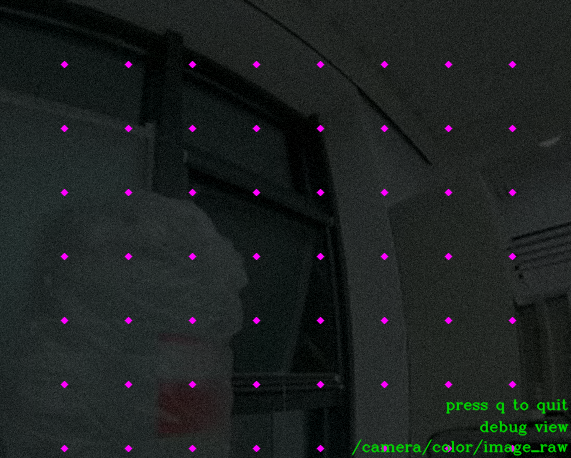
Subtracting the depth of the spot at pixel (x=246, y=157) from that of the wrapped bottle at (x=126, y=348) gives -143.6 cm.
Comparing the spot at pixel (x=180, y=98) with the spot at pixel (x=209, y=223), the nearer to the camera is the spot at pixel (x=209, y=223).
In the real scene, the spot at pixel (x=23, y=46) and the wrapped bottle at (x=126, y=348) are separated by 145.0 cm, point to point.
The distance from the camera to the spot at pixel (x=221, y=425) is 28.4 cm.
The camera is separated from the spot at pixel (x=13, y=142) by 74.4 cm.
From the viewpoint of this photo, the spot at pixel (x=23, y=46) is 97.6 cm away.
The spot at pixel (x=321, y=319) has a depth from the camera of 148.9 cm.
